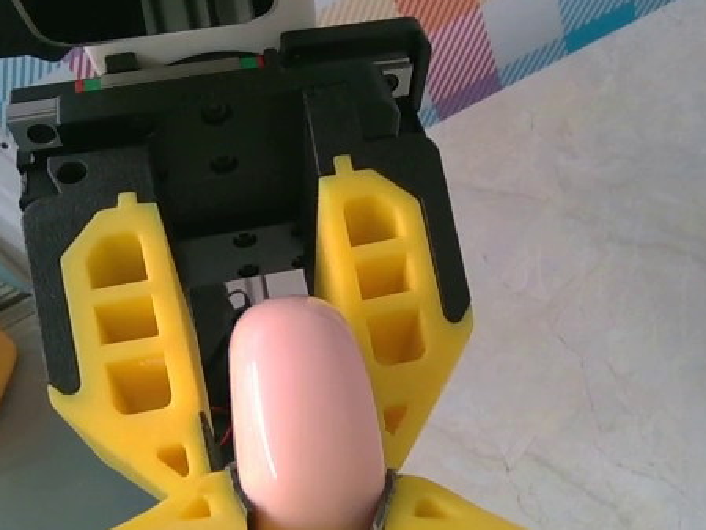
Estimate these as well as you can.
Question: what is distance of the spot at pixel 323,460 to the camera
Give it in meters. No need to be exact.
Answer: 0.08 meters

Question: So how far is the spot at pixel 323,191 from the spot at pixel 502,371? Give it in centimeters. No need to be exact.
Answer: 39 centimeters

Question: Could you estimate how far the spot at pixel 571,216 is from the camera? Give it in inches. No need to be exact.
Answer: 22 inches

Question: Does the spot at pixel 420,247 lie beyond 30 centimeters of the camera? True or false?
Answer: false

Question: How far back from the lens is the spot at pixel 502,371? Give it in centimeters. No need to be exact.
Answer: 48 centimeters

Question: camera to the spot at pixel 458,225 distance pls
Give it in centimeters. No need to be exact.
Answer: 61 centimeters

